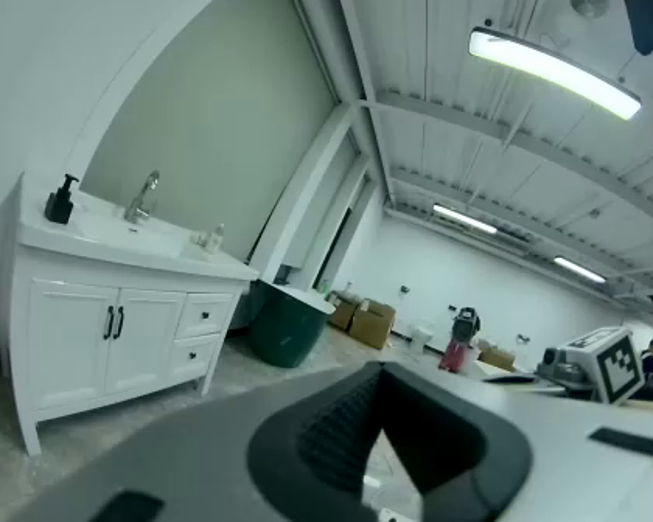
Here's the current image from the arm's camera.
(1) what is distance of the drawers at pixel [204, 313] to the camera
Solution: 1.09 m
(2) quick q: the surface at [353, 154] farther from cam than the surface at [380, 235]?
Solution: No
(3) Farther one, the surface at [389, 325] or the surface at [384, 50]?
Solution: The surface at [389, 325]
